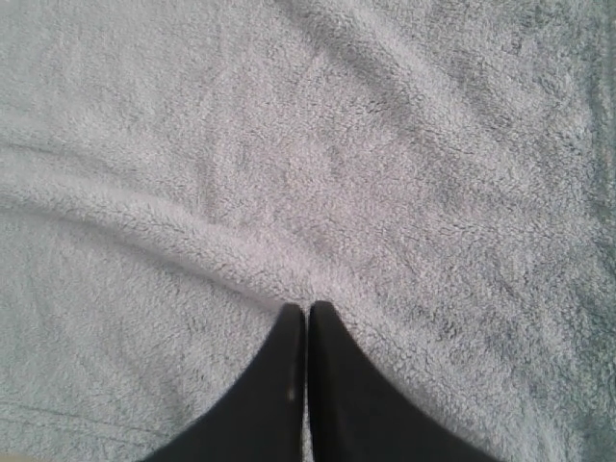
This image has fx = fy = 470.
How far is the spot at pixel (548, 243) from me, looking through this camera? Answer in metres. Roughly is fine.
0.19 m.
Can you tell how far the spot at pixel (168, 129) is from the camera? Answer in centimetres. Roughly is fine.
24 cm.
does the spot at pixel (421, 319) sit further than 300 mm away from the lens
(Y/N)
N.
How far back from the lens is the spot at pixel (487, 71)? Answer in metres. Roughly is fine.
0.21 m.
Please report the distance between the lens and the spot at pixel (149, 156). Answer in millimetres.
240 mm.
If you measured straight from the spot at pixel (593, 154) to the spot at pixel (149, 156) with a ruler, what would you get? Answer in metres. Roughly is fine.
0.20 m.
